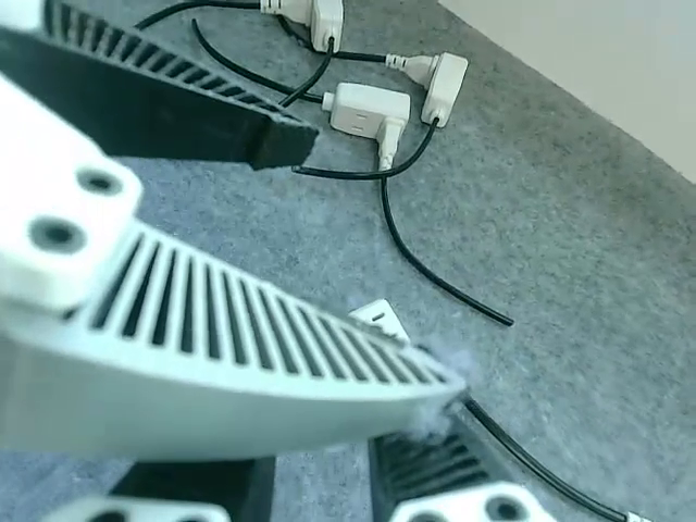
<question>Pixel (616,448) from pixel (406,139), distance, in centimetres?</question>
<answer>22.4</answer>
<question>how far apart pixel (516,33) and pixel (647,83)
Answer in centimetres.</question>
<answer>11.0</answer>
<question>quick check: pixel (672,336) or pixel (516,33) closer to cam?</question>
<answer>pixel (672,336)</answer>
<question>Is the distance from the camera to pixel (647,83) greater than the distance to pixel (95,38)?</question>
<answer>yes</answer>
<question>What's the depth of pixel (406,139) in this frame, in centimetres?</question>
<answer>33.9</answer>
